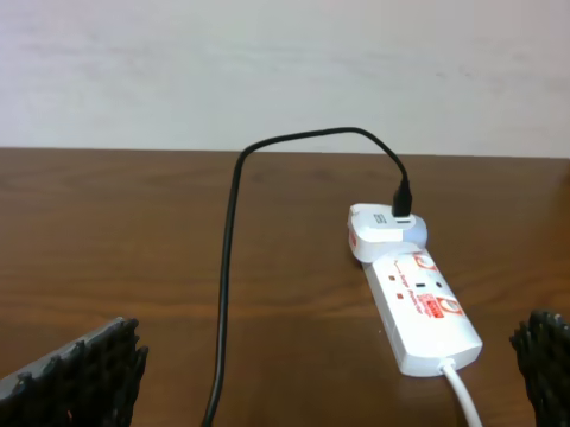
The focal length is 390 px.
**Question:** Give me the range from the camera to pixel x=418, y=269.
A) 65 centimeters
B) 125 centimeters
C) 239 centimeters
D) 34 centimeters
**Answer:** D

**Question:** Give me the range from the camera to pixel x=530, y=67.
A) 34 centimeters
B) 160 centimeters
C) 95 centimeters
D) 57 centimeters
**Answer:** D

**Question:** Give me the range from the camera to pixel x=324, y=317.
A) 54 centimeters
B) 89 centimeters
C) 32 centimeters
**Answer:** C

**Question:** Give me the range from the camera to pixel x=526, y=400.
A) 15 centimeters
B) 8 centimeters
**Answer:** B

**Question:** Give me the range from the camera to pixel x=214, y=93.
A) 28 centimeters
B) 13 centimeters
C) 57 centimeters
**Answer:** C

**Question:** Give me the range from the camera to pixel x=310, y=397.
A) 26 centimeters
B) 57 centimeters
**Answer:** A

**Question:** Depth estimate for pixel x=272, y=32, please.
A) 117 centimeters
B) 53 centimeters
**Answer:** B

